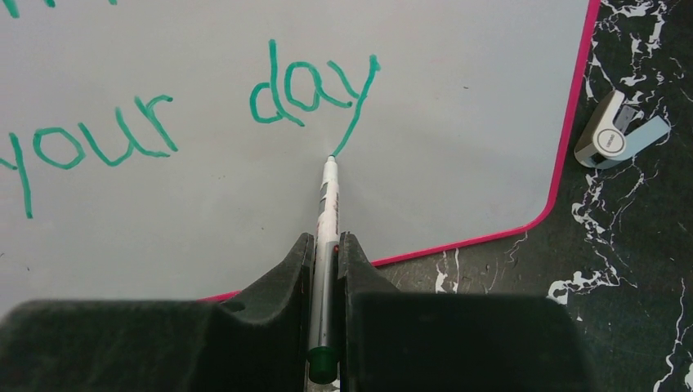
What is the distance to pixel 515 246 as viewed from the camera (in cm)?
28.5

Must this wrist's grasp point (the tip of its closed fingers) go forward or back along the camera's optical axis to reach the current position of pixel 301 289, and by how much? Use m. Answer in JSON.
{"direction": "back", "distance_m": 0.064}

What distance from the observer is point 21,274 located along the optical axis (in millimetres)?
231

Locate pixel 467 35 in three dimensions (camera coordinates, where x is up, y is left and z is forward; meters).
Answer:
(0.082, -0.060, 0.175)

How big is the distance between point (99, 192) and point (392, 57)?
7.10 inches

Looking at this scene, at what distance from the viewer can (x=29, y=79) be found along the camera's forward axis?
0.539 ft

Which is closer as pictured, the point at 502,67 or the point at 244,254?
the point at 502,67

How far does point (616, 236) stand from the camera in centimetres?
28.3

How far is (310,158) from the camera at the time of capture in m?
0.205

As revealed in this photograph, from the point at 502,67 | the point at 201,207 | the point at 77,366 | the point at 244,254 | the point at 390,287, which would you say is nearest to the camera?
the point at 77,366

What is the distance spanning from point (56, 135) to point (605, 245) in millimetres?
379

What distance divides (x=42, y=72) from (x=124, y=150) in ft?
0.155

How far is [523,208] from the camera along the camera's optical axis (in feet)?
0.820

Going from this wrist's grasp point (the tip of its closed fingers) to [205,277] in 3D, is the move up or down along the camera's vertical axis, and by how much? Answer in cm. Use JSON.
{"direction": "down", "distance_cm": 3.7}

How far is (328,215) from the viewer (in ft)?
0.504

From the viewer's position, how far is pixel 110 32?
15.5 centimetres

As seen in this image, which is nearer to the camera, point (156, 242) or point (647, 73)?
point (156, 242)

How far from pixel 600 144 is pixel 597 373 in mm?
173

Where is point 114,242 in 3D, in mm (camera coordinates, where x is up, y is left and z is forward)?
(-28, 149, 225)

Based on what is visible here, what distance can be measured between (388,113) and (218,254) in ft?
0.475

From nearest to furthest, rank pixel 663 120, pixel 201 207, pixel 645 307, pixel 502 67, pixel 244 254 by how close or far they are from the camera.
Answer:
pixel 502 67
pixel 201 207
pixel 244 254
pixel 645 307
pixel 663 120

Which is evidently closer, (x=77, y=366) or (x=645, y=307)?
(x=77, y=366)

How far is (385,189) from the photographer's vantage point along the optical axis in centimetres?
22.4

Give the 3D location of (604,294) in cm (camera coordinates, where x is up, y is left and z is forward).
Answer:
(-7.3, -20.0, 27.2)

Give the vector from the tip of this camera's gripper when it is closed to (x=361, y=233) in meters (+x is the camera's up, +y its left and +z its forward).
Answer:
(-0.006, -0.018, 0.094)

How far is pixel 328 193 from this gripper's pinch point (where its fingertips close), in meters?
0.033

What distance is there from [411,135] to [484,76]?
0.161ft
